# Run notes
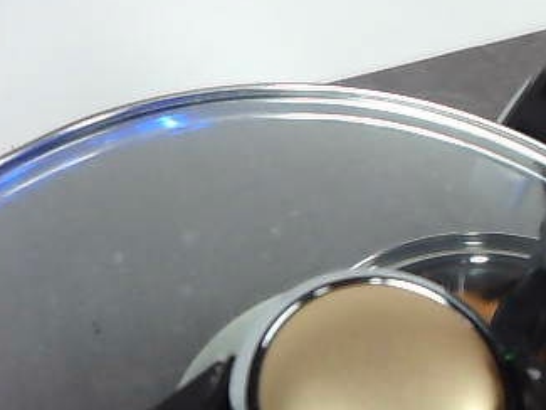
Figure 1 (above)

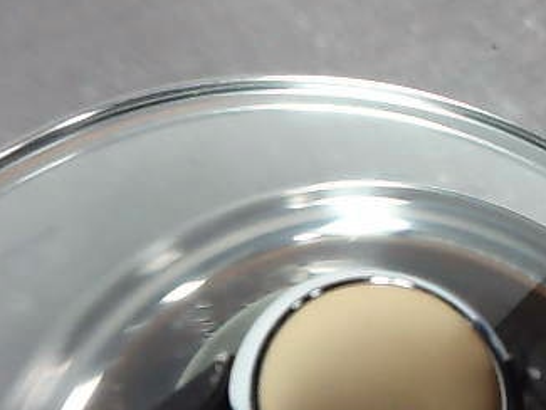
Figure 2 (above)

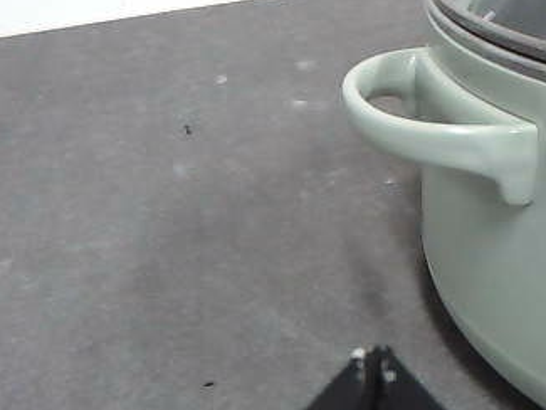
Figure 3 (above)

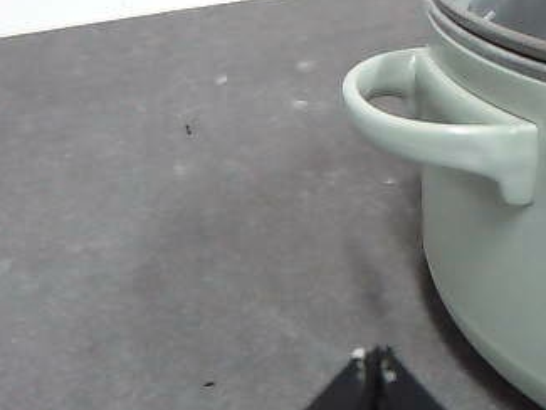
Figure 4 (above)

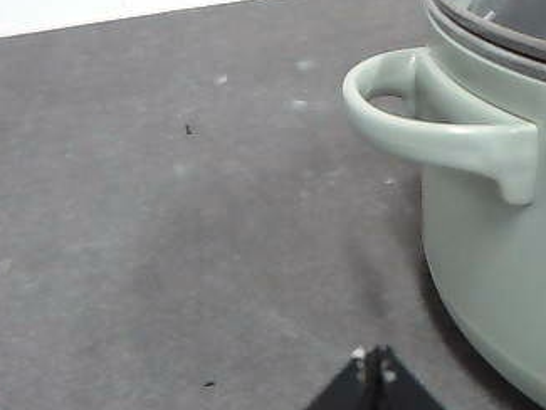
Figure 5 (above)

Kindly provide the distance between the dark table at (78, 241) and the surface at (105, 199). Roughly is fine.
0.04 meters
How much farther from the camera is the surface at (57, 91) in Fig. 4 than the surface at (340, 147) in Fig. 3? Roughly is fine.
0.14 meters
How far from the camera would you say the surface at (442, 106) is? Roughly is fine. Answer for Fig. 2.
0.22 meters
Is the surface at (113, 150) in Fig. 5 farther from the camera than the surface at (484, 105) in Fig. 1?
no
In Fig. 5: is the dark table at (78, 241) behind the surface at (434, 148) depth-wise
yes
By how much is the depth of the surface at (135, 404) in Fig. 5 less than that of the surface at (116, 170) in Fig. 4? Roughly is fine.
0.17 meters
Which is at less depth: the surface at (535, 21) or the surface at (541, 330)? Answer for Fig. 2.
the surface at (541, 330)
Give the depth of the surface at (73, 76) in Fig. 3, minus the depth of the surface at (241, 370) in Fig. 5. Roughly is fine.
0.32 meters
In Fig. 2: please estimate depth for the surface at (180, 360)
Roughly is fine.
0.19 meters
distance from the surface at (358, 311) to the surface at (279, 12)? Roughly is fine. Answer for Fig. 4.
0.44 meters
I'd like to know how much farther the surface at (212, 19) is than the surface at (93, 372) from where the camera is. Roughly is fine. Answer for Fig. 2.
0.36 meters
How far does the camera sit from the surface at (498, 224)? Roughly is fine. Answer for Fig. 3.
0.21 meters
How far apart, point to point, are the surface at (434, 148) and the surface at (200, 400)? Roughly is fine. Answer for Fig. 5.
0.16 meters
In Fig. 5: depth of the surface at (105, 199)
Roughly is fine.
0.45 meters
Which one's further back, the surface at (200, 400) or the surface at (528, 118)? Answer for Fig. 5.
the surface at (200, 400)
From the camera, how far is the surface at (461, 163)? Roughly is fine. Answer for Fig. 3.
0.19 meters
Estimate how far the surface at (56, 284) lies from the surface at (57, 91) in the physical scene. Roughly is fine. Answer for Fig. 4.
0.26 meters
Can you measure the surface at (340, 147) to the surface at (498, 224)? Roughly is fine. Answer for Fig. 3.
0.25 meters
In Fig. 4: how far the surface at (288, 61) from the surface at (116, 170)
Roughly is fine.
0.18 meters
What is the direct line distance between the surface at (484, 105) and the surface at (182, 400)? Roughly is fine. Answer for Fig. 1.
0.80 meters
